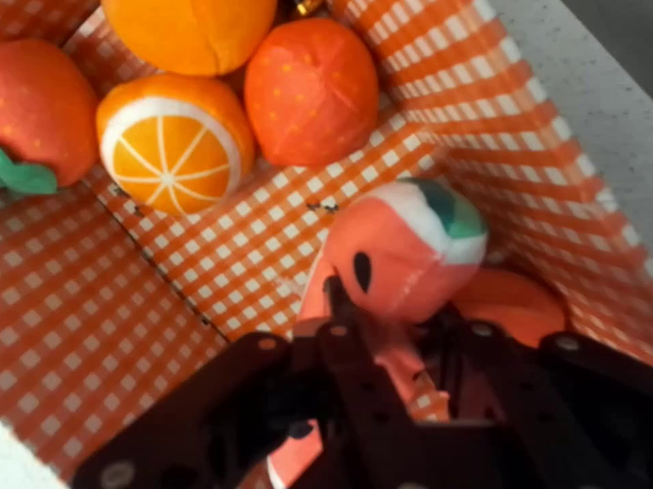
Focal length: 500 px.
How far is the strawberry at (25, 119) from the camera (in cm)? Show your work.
Actual span ≈ 5.3 cm
Opposite edges: (25, 39), (25, 192)
Span in pixels = 192 - 39 = 153 px
Depth = focal length × actual span / span in pixels = 500 × 5.3 / 153 = 17.3 cm
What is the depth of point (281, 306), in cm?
14.3
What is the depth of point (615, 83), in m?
0.197
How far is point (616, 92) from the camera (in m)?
0.198
